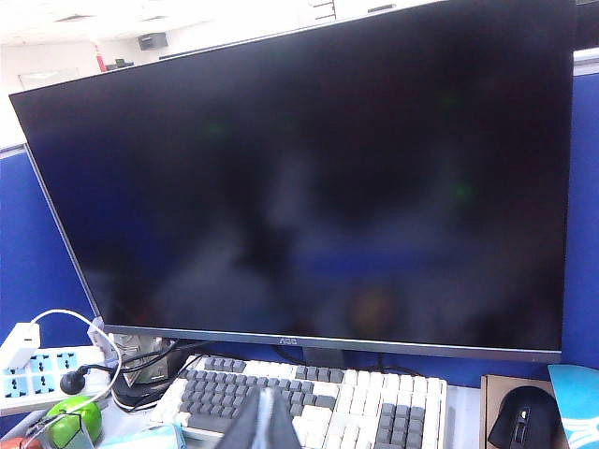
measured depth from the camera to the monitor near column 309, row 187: 17.7 in
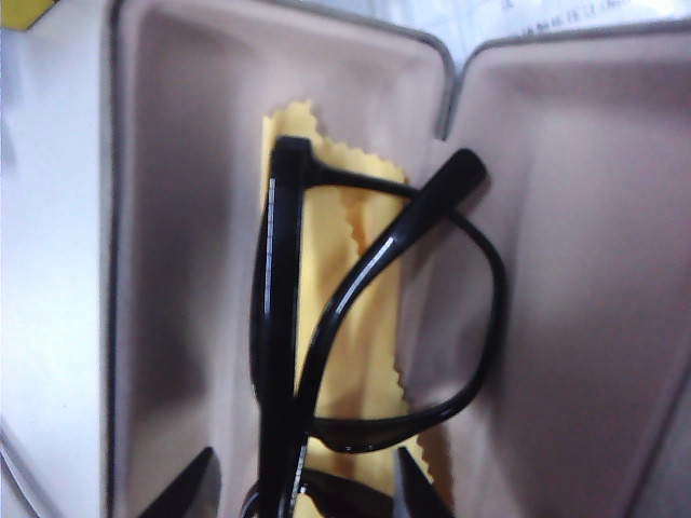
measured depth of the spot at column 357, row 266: 3.8 in
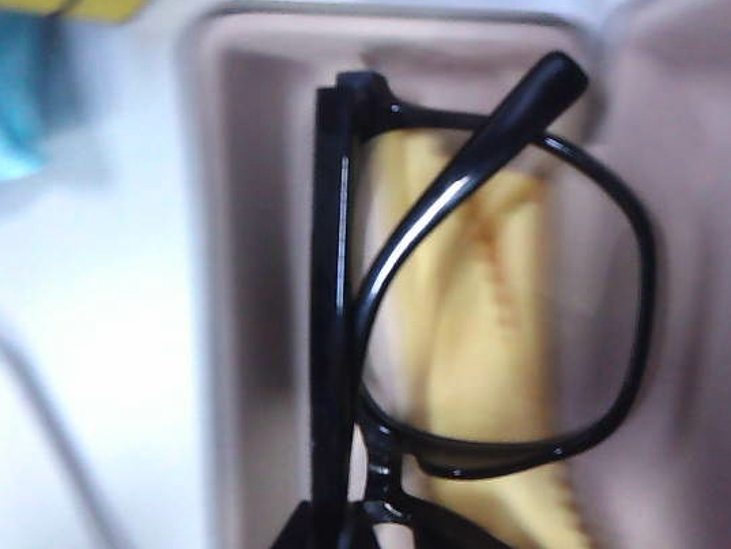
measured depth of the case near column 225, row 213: 6.1 in
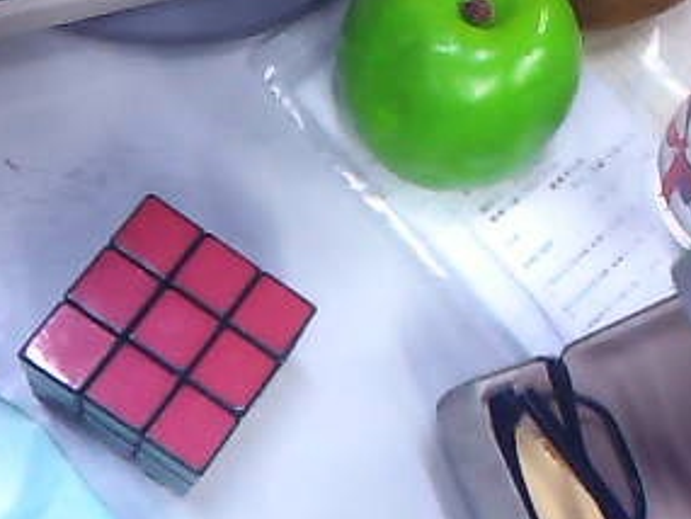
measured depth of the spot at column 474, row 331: 14.9 in
